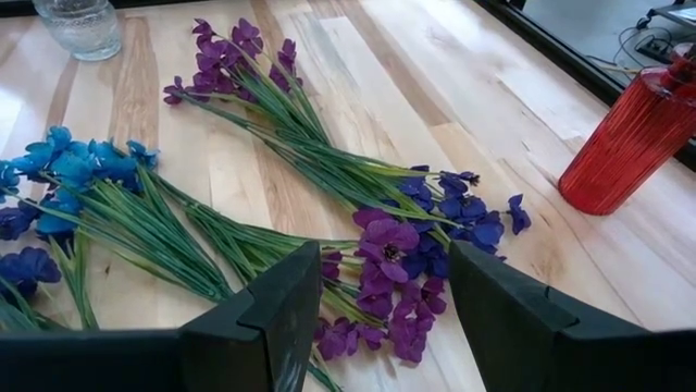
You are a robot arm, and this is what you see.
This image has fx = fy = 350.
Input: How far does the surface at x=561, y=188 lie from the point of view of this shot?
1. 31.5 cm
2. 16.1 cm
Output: 1.
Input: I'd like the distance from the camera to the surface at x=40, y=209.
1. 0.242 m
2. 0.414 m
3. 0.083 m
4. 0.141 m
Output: 1.
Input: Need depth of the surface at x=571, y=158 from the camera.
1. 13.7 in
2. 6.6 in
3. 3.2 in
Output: 1.
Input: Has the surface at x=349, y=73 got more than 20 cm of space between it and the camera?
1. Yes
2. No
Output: 1.
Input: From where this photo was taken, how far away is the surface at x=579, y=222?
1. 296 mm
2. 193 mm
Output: 1.
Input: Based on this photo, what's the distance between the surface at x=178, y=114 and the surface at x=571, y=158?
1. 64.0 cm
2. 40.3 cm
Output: 2.
